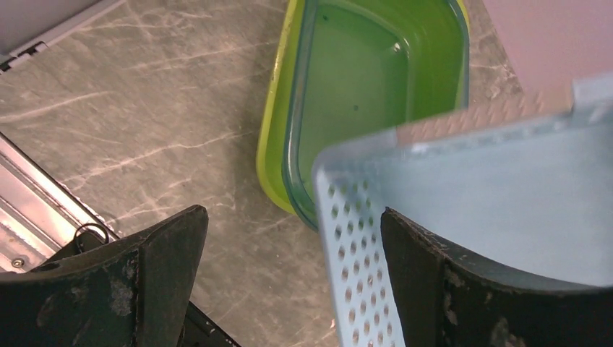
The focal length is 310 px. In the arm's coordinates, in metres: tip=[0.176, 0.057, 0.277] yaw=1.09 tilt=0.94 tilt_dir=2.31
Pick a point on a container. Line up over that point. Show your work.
Container: pixel (382, 74)
Spot straight below the gripper: (210, 184)
Offset right in the image ≈ 0.253 m
Offset up in the image ≈ 0.167 m
Image right, in the arm's axes = (cos(yaw), sin(yaw)) = (cos(1.09), sin(1.09)) = (0.462, 0.887)
Image up, in the arm's axes = (-sin(yaw), cos(yaw)) = (-0.887, 0.462)
Move = offset right × image right + offset up × image up = 0.253 × (0.462, 0.887) + 0.167 × (-0.887, 0.462) = (-0.031, 0.302) m
Goal = tip + move = (0.176, 0.057) + (-0.031, 0.302) = (0.145, 0.359) m
Distance to move = √((-0.031)² + 0.302²) = 0.304 m
Lined up to begin with (within 0.02 m)? 0.304 ≥ 0.02, so no
